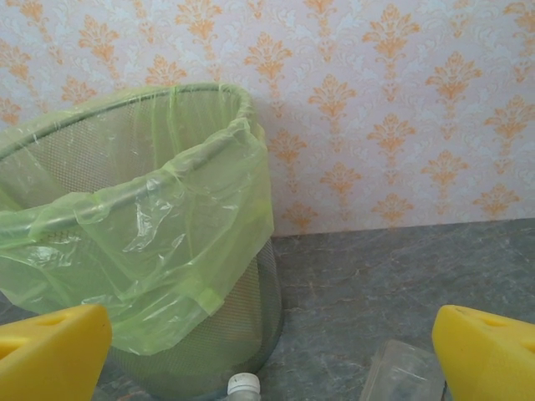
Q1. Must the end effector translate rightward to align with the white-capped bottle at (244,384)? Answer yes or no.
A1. No.

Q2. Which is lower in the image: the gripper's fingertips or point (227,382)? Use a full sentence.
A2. In the image, point (227,382) appears lower than the gripper's fingertips.

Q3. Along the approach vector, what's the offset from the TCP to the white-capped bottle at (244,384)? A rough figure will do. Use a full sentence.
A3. For the fingertips to be even with the white-capped bottle at (244,384), the arm must advance 5 in.

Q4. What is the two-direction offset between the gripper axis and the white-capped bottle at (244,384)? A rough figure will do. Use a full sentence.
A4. The in-plane displacement from the gripper axis to the white-capped bottle at (244,384) amounts to 1 in left and 9 in down.

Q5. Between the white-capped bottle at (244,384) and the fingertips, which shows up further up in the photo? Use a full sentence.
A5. The fingertips are further up in the photo.

